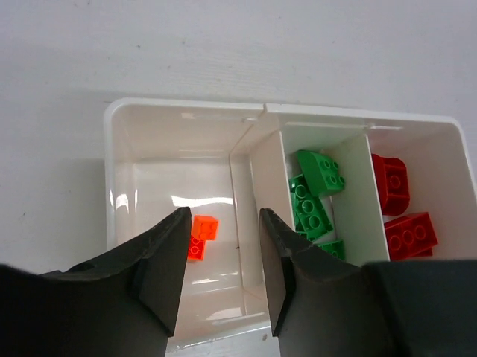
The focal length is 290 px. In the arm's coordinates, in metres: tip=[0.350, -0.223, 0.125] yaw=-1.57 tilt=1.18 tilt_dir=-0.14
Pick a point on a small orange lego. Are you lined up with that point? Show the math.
Small orange lego: pixel (206, 224)
Where the gripper would land if it went straight down: (194, 232)
Error right in the image: about 0.010 m
Error up in the image: about 0.006 m
Image right, in the arm's axes = (cos(yaw), sin(yaw)) = (cos(-1.57), sin(-1.57)) = (0.001, -1.000)
Image up, in the arm's axes = (-sin(yaw), cos(yaw)) = (1.000, 0.001)
Move = error right * image right + error up * image up = 0.010 * (0.001, -1.000) + 0.006 * (1.000, 0.001) = (0.006, -0.010) m
Target = tip + move = (0.350, -0.223) + (0.006, -0.010) = (0.356, -0.233) m
Length of the move = sqrt(0.006^2 + (-0.010)^2) = 0.012 m
Lined up (within 0.02 m)? 0.012 < 0.02, so yes
